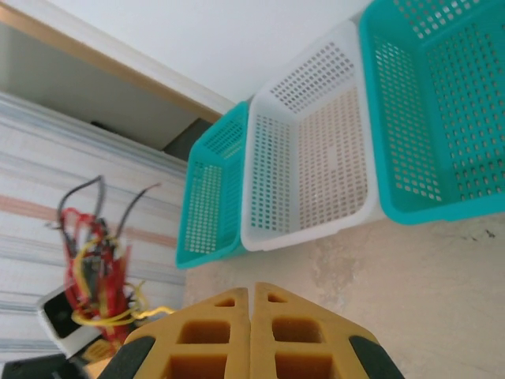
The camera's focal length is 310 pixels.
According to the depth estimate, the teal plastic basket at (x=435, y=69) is 18 inches from the camera.
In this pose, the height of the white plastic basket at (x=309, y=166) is 4 inches.
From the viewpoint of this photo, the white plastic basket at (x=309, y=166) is 24 inches away.
